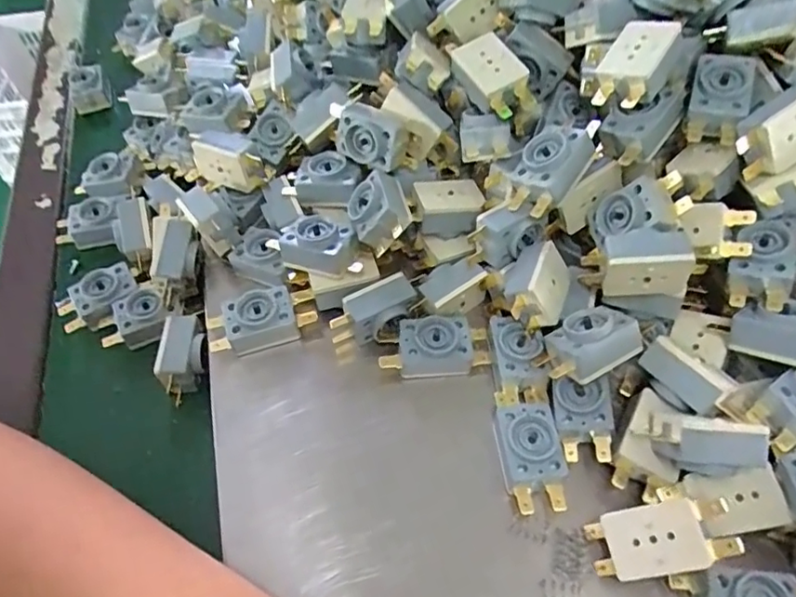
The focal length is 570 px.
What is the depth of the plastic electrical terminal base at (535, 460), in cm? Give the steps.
Edge pixels: (527, 390), (554, 511)
Actual span: about 5.9 cm
Apparent span = sqrt((554 - 527)^2 + (511 - 390)^2) = 124 px
Depth = focal length * actual span / apparent span = 570 * 5.9 / 124 = 27.1 cm
